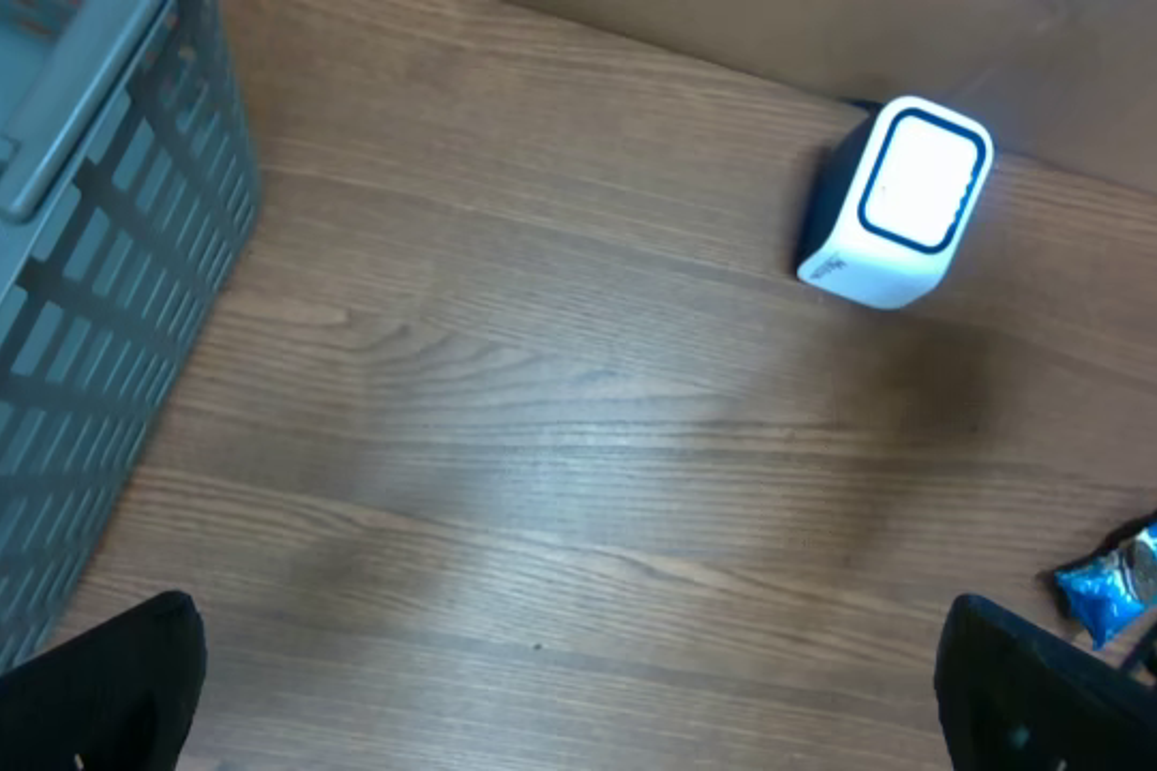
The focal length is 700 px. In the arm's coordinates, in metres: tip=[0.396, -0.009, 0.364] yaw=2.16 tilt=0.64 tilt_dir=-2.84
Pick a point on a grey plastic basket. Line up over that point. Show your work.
Grey plastic basket: pixel (65, 170)
Going straight down, the gripper lands at: (437, 523)
Error right in the picture ≈ -0.117 m
Error up in the picture ≈ 0.106 m
Picture right, in the arm's axes = (cos(yaw), sin(yaw)) = (cos(2.16), sin(2.16)) = (-0.556, 0.831)
Picture up, in the arm's axes = (-sin(yaw), cos(yaw)) = (-0.831, -0.556)
Move = error right * picture right + error up * picture up = -0.117 * (-0.556, 0.831) + 0.106 * (-0.831, -0.556) = (-0.023, -0.156) m
Goal = tip + move = (0.396, -0.009) + (-0.023, -0.156) = (0.373, -0.165) m
Distance to move = sqrt((-0.023)^2 + (-0.156)^2) = 0.158 m
Lined up before the move (within 0.02 m)? 0.158 >= 0.02, so no
